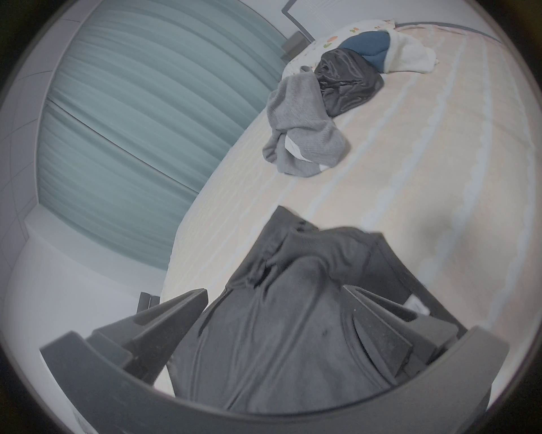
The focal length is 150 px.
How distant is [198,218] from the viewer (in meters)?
0.731

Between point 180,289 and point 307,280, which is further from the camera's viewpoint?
point 180,289

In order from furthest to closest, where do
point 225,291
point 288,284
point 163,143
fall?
point 163,143 > point 225,291 > point 288,284

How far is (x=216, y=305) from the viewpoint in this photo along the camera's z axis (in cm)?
24.6

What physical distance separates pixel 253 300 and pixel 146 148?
1.587 m

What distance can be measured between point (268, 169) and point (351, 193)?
238mm

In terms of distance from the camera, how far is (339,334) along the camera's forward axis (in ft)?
0.346

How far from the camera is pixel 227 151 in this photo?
128.0 centimetres

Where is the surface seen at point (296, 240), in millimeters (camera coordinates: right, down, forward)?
(33, 31, 186)

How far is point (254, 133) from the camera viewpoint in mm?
678

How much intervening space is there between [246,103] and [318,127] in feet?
4.166

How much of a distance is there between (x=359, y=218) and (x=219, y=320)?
280 millimetres

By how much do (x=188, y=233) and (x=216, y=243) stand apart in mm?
501

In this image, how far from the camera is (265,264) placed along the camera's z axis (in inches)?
8.23

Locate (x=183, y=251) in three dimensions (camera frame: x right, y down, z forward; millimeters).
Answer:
(-463, 185, 698)

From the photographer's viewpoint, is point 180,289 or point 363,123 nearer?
point 363,123

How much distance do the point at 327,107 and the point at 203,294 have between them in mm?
363

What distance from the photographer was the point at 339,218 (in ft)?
0.556

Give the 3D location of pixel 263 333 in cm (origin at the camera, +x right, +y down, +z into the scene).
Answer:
(-0.9, 15.1, 15.9)

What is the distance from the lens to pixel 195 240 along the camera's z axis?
1.934ft

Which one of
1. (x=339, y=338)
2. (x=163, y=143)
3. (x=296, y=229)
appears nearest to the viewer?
(x=339, y=338)

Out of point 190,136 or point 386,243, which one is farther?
point 190,136

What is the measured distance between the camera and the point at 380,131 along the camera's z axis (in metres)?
0.168
